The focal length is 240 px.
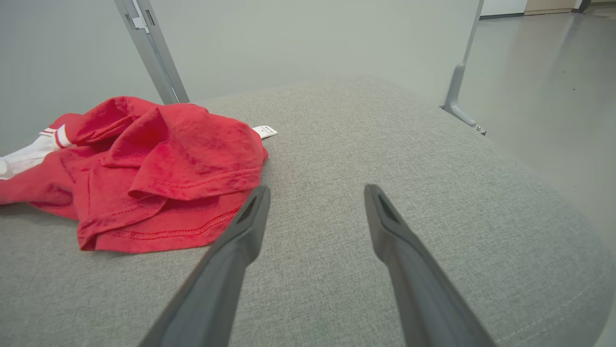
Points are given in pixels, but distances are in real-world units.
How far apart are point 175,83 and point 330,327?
0.753m

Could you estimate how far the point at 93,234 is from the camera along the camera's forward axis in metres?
0.178

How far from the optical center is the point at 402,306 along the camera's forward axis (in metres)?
0.066

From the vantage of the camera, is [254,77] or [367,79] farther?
[254,77]

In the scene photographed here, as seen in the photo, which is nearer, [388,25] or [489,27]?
[388,25]

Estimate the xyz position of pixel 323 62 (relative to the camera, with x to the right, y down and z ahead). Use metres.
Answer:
(0.052, -0.350, 0.747)

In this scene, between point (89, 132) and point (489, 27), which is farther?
point (489, 27)

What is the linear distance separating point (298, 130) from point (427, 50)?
751 millimetres

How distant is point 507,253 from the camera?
0.183 metres

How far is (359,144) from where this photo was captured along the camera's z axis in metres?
0.282

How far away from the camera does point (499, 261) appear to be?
179 mm

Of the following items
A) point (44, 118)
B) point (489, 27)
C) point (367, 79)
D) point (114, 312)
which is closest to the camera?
point (114, 312)

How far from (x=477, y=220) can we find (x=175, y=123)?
0.903 ft

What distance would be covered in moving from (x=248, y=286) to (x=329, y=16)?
0.737 meters

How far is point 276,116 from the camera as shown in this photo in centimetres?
34.6

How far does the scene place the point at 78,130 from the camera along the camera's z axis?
26.8 centimetres

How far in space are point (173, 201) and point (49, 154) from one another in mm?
146

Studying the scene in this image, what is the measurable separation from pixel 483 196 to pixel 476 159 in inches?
2.33

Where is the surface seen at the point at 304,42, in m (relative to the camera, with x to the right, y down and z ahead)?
(-0.007, -0.389, 0.698)

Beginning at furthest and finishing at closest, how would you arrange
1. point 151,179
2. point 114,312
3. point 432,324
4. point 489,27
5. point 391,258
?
point 489,27
point 151,179
point 114,312
point 391,258
point 432,324

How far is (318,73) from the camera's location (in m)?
0.766

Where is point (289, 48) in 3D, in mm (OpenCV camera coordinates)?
(-52, -370, 696)

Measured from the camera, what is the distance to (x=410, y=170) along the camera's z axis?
0.246 metres
